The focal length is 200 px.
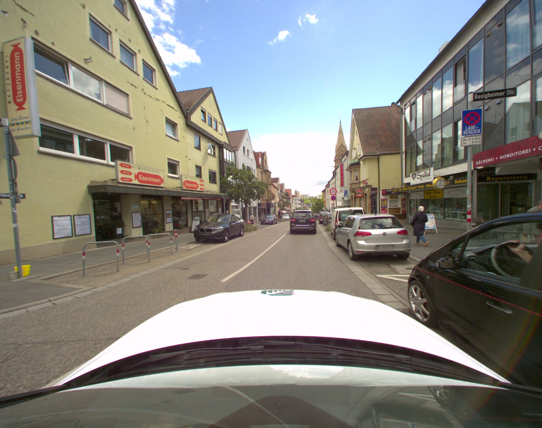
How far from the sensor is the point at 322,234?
1460 centimetres

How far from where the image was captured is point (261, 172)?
41.5 metres

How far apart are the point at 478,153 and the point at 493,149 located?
81 cm

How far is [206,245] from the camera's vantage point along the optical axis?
10417 mm

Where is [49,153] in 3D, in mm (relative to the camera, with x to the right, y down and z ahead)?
(-8548, -2228, 7683)

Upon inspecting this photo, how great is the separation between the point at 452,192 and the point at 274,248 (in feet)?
43.2

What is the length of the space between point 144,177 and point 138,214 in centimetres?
219

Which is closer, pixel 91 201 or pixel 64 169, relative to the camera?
pixel 64 169

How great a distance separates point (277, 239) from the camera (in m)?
12.0

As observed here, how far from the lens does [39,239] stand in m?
7.25

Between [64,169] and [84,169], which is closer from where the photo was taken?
[64,169]

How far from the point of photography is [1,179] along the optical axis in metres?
6.47

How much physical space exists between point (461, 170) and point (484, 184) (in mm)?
1394

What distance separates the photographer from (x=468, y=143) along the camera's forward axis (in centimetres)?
509

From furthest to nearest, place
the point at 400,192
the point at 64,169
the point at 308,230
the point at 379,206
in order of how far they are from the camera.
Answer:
the point at 379,206 → the point at 400,192 → the point at 308,230 → the point at 64,169

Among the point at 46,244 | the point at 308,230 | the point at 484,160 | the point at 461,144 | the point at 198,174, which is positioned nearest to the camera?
the point at 461,144

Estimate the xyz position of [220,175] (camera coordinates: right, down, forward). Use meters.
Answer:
(-5.98, -4.01, 22.20)

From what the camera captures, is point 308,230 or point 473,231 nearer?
point 473,231

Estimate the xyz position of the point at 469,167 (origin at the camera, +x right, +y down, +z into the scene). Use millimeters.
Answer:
(11014, -2530, 11445)

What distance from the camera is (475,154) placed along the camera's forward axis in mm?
9989

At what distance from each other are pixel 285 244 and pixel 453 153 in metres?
12.1

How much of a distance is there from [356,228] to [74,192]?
36.8 feet

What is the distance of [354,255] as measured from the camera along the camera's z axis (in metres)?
6.29
